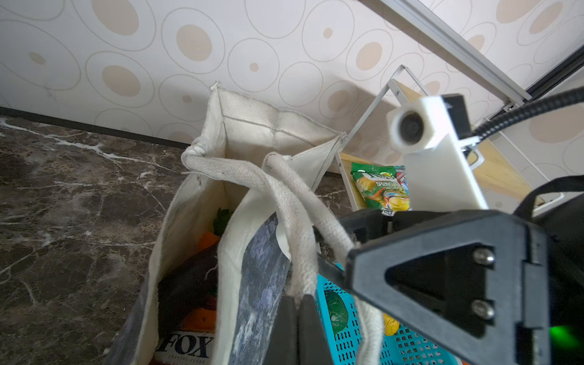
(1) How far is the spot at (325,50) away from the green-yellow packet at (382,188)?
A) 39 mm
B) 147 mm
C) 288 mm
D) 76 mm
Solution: C) 288 mm
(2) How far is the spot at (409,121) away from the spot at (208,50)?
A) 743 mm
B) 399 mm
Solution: B) 399 mm
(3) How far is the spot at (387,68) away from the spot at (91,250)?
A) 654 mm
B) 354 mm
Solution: A) 654 mm
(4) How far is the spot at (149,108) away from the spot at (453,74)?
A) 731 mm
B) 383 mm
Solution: A) 731 mm
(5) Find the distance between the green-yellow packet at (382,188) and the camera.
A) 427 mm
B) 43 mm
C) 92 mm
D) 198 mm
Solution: A) 427 mm
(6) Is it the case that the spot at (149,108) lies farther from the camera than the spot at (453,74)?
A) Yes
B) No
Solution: B) No
